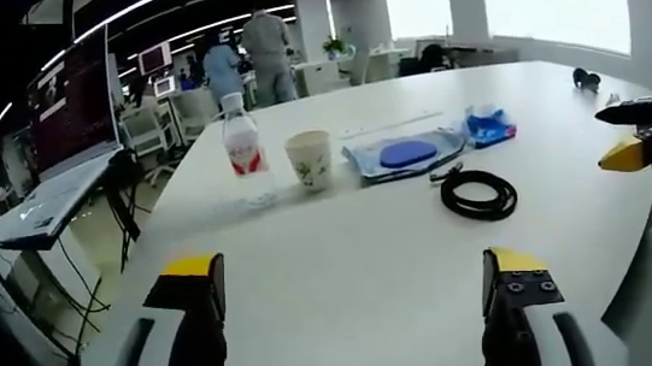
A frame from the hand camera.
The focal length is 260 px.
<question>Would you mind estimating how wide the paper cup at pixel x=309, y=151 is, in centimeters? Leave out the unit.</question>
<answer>5.8</answer>
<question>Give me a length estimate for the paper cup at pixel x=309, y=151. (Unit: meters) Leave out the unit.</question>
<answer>0.095</answer>
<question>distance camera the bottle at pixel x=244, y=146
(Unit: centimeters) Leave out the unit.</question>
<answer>33.6</answer>
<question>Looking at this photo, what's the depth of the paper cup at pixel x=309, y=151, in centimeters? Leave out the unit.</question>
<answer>36.6</answer>
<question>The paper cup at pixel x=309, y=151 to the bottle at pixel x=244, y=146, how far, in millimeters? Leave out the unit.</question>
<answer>94</answer>
